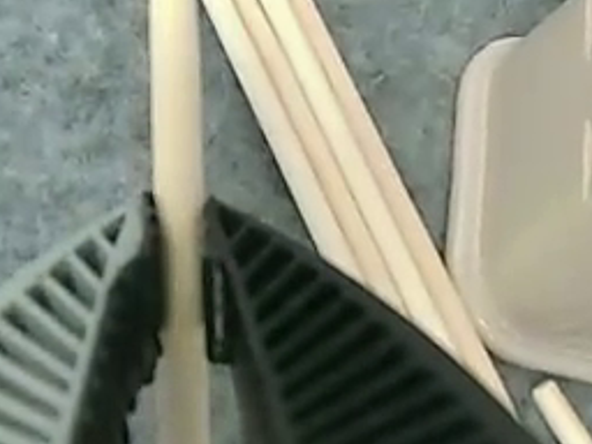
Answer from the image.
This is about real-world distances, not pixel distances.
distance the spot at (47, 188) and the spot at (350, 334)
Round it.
The straight-line distance between the spot at (47, 188) and the spot at (350, 334) is 9 cm.

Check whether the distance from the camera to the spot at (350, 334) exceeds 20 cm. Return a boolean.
false

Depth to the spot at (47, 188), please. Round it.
From the viewpoint of this photo, the spot at (47, 188) is 18 cm away.

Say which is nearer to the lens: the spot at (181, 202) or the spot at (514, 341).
Between the spot at (514, 341) and the spot at (181, 202), the nearer to the camera turns out to be the spot at (181, 202).

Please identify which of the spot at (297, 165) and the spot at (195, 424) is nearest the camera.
Measured from the camera, the closer of the spot at (297, 165) and the spot at (195, 424) is the spot at (195, 424).

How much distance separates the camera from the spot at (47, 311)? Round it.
The spot at (47, 311) appears at a camera distance of 11 cm.

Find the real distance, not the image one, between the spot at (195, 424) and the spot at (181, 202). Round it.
The spot at (181, 202) lies at a distance from the spot at (195, 424) of about 3 cm.

